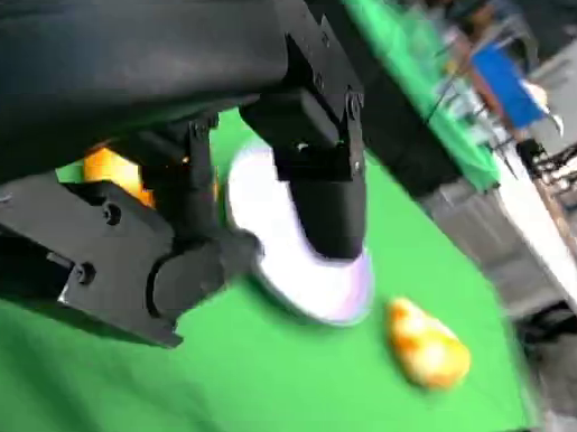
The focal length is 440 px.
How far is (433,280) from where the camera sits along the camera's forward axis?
2.183 ft

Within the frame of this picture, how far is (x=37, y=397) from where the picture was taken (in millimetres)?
222

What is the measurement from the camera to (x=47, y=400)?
22.4 centimetres

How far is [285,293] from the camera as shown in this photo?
0.367 meters

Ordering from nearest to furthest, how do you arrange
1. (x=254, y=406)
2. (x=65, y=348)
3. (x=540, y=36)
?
1. (x=65, y=348)
2. (x=254, y=406)
3. (x=540, y=36)

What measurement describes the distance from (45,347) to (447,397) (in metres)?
0.439

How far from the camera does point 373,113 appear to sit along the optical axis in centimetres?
105.4

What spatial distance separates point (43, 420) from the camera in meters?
0.219

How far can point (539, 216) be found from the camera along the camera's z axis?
153.4 cm

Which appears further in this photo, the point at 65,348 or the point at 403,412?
the point at 403,412

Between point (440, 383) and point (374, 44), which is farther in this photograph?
point (374, 44)

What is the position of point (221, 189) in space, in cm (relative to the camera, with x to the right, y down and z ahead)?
(-6.3, -2.5, 41.8)

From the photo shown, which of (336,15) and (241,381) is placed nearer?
(241,381)

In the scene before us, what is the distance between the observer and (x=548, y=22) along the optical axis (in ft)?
6.867

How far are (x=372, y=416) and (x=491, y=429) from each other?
0.243 metres

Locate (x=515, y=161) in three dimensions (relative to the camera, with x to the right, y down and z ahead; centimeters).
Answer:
(88.0, -21.1, 168.1)

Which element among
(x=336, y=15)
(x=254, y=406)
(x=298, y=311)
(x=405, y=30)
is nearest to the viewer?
(x=254, y=406)

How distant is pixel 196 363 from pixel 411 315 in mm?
276

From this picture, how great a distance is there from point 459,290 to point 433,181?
1.528 feet

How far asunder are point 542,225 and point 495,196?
18.52 inches

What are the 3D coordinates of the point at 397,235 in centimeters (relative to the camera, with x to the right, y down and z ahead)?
(16.3, 2.9, 66.1)

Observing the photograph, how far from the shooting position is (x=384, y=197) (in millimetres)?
710

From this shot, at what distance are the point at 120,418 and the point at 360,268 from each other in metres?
0.302
